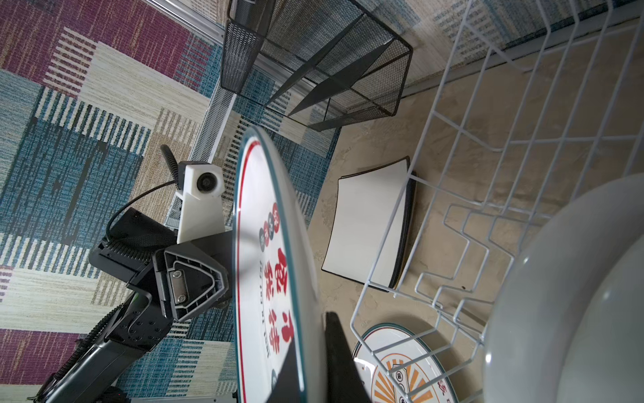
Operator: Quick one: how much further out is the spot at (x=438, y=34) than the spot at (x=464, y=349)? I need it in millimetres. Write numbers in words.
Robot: One hundred eighteen millimetres
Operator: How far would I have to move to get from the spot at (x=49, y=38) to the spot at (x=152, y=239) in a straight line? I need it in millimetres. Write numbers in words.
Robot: Five hundred ninety-nine millimetres
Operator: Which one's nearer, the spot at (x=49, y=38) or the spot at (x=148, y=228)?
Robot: The spot at (x=148, y=228)
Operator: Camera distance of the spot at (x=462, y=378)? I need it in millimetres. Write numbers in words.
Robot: Two hundred seventy-four millimetres
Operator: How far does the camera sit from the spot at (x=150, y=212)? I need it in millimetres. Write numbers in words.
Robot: Six hundred twenty-nine millimetres
